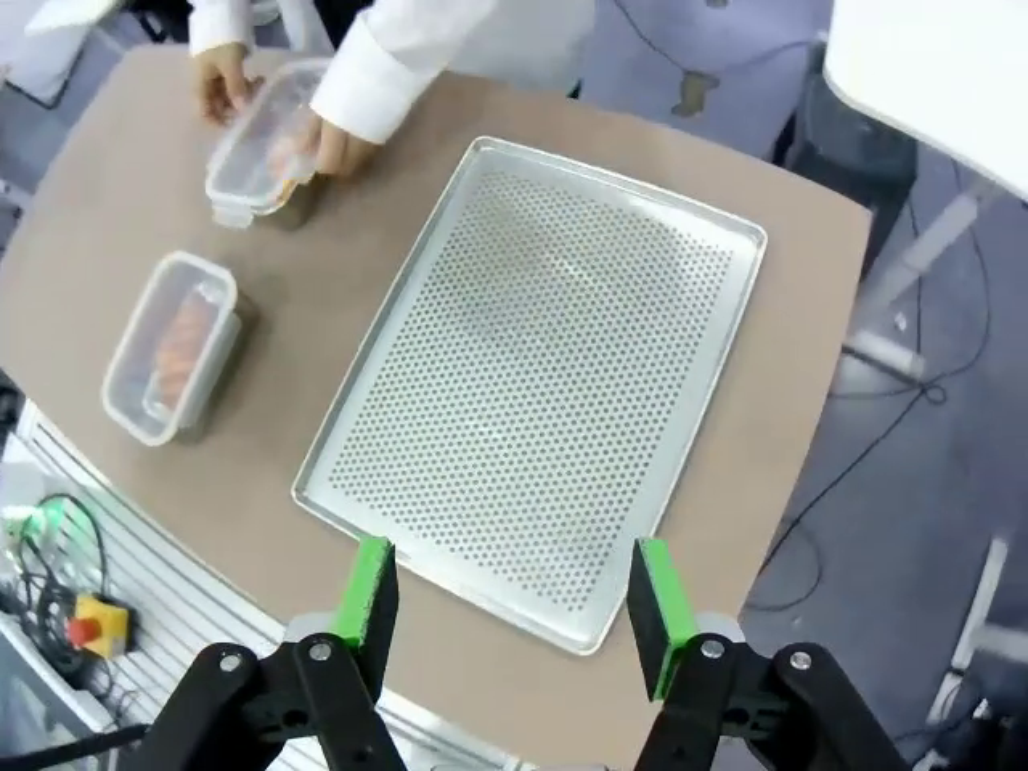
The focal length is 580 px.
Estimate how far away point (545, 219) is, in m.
0.537
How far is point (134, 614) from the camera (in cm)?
67.1
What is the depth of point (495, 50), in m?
0.631
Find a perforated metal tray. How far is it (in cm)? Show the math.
Pixel: (540, 387)
Endpoints: (382, 304), (689, 451)
Span in pixels = √((689 − 382)² + (451 − 304)²) = 340 px
Real span ≈ 31.0 cm
Depth = focal length × real span / span in pixels = 580 × 31.0 / 340 = 52.9 cm
